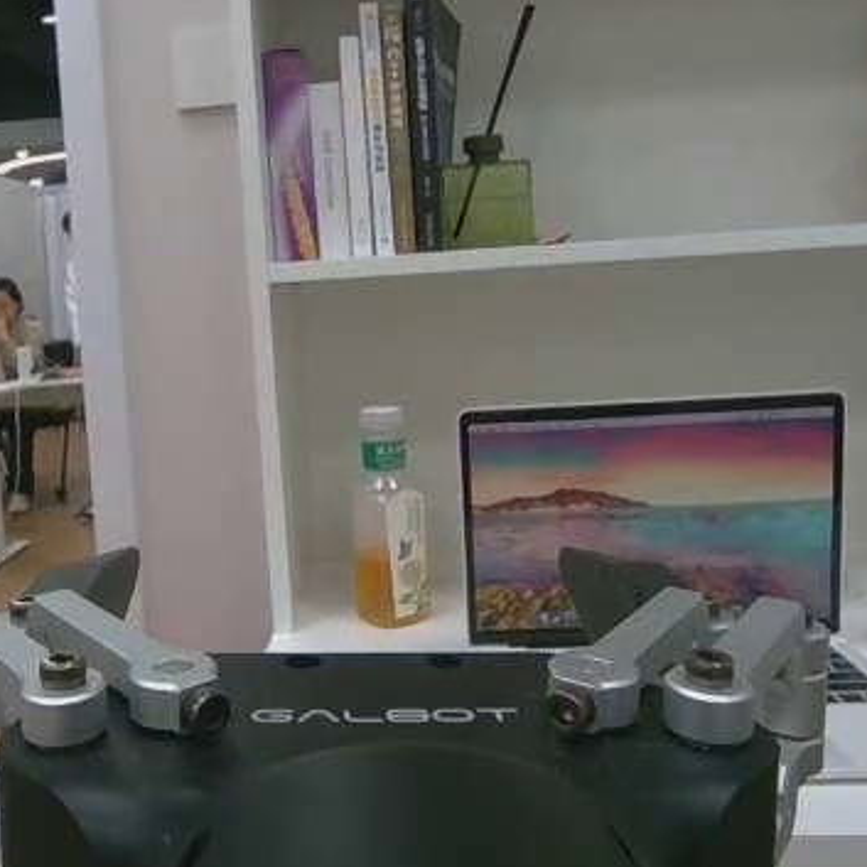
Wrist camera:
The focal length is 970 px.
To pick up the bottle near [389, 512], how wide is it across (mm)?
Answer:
64 millimetres
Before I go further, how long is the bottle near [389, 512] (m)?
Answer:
0.205 metres
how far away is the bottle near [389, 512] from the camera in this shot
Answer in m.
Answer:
0.889 metres
